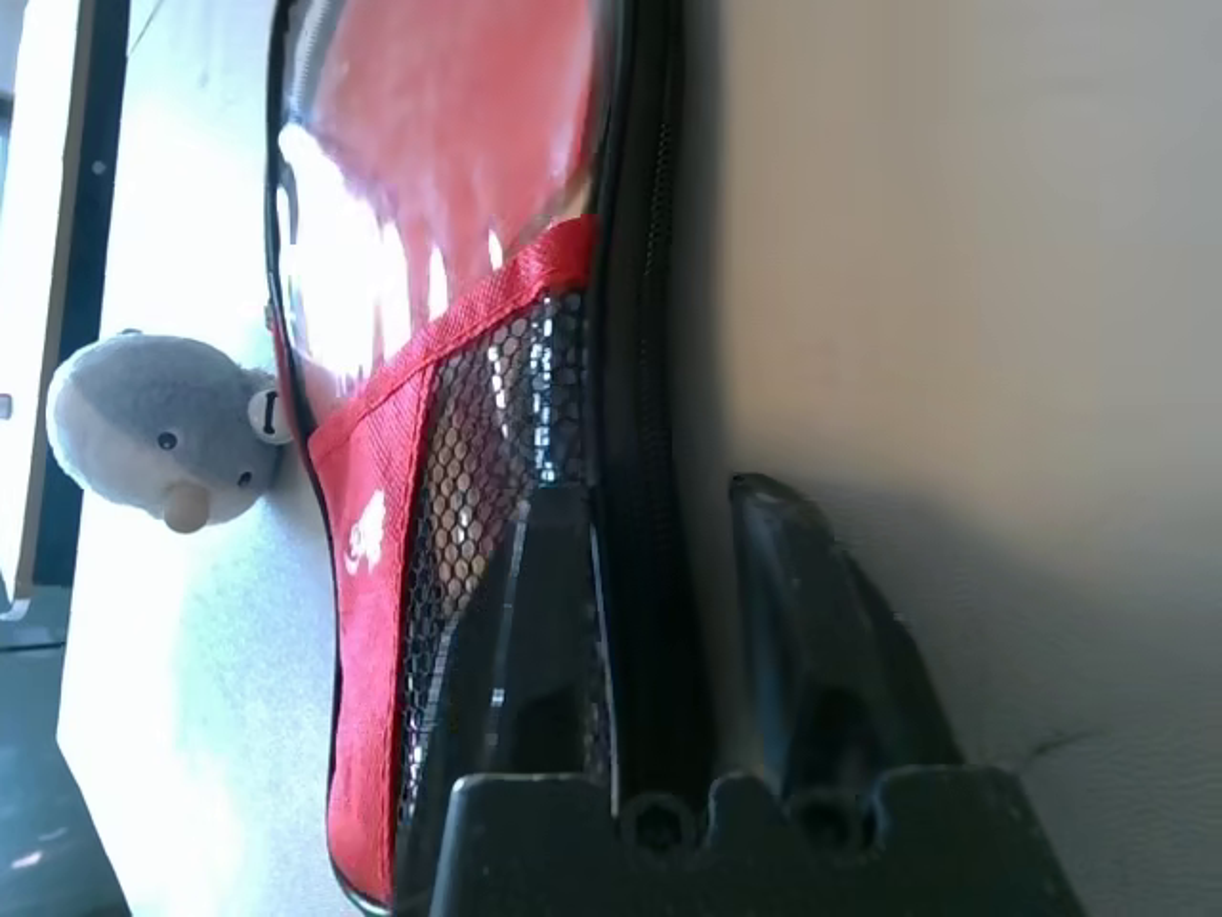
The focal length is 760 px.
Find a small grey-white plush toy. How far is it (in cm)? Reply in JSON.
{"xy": [153, 430], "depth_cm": 27.4}
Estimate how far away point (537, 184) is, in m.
0.143
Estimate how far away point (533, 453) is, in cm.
12.8
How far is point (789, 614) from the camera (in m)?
0.089
